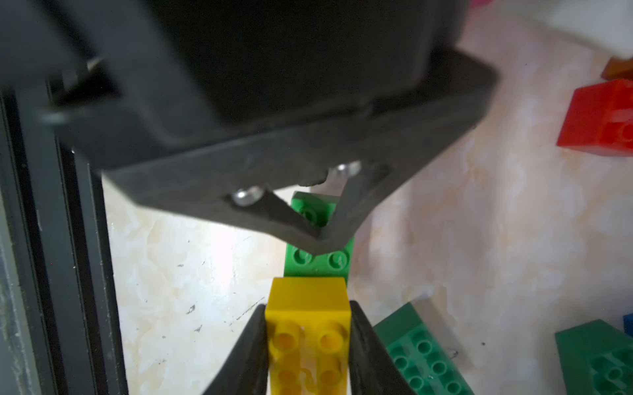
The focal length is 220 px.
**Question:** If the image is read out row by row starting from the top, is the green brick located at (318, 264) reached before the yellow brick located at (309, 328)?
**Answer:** yes

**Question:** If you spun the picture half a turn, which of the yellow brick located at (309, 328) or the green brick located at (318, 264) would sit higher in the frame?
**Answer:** the yellow brick

